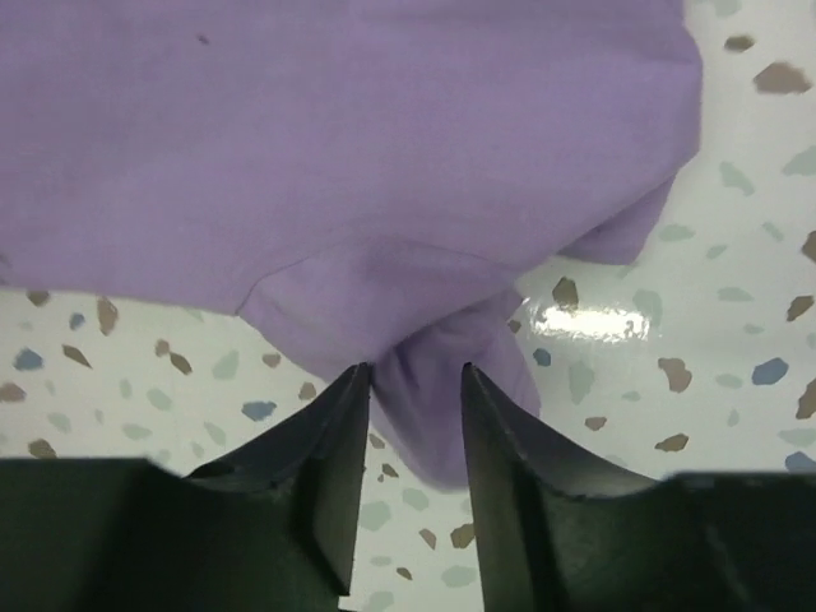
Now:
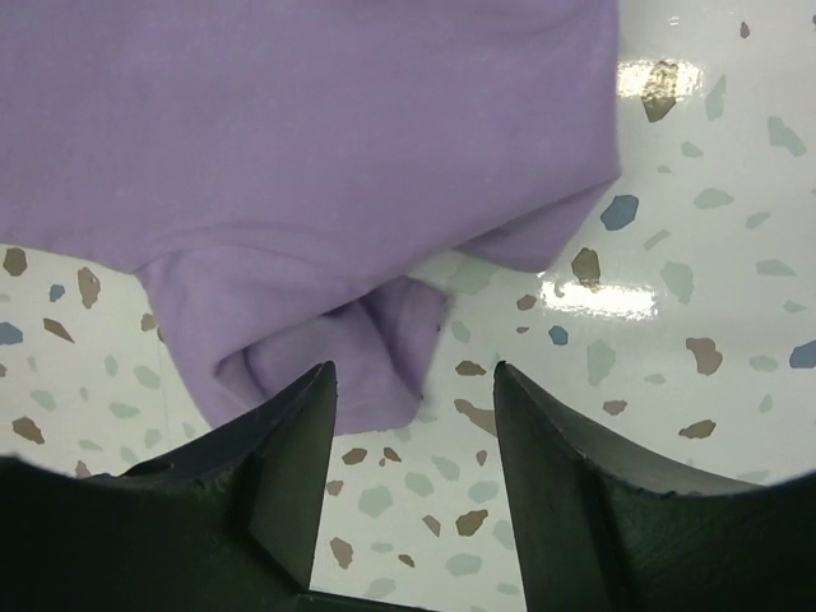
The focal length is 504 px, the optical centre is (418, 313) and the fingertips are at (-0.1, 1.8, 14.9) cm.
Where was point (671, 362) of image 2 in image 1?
[645, 381]
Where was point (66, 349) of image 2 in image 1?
[84, 374]
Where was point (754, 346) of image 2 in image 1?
[719, 365]
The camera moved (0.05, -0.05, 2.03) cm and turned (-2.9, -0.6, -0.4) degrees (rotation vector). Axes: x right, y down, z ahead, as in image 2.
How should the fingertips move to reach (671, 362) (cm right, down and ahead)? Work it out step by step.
Match in image 1: (645, 381)
Lens distortion: small
Without the rotation = (645, 381) rotated by (2.9, 0.6, 0.4) degrees = (650, 357)
Disparity in x = 650 - 671 = -21 px
Pixels from centre = 650 - 418 = 232 px
Depth = (focal length × move right - pixels from centre × move ahead) / disparity = (504 × 0.05 - 232 × 2.03) / (-21) = (25.2 - 470.96) / (-21) = -445.76 / (-21) = 21.2 cm
Right of the camera ≈ 10.8 cm
Down from the camera ≈ 2.1 cm
Offset = (right, down, depth) - fingertips = (10.8, 2.1, 21.2) - (-0.1, 1.8, 14.9) = (10.9, 0.3, 6.3) cm
If I closed now, would that point be between the fingertips? no
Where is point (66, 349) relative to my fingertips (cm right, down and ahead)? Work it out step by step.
Match in image 1: (84, 374)
Lens distortion: small
Without the rotation = (84, 374) rotated by (2.9, 0.6, 0.4) degrees = (93, 346)
Disparity in x = 93 - 66 = 27 px
Pixels from centre = 93 - 418 = -325 px
Depth = (focal length × move right - pixels from centre × move ahead) / disparity = (504 × 0.05 - (-325) × 2.03) / 27 = (25.2 - (-659.75)) / 27 = 684.95 / 27 = 25.4 cm
Right of the camera ≈ -18.0 cm
Down from the camera ≈ 1.9 cm
Offset = (right, down, depth) - fingertips = (-18.0, 1.9, 25.4) - (-0.1, 1.8, 14.9) = (-17.9, 0.1, 10.5) cm
If I closed now, would that point be between the fingertips? no
